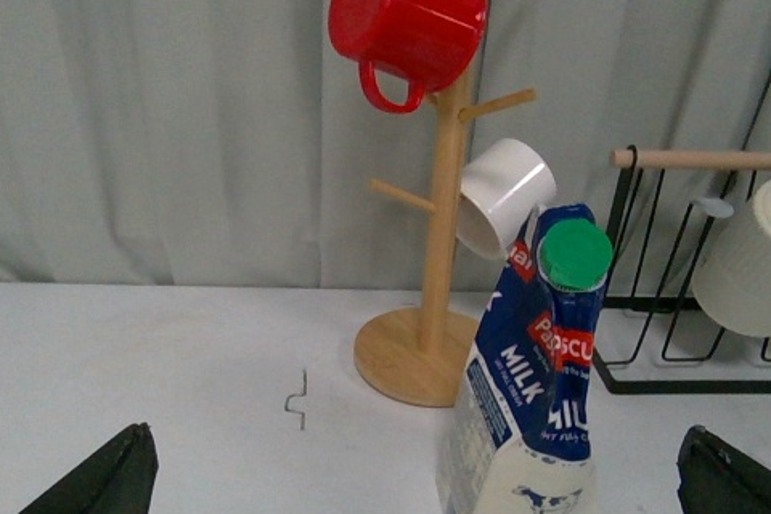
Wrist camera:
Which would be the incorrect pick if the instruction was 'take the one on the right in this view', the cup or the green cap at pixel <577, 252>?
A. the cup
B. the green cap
A
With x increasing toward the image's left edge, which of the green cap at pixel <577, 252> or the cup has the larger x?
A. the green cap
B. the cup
B
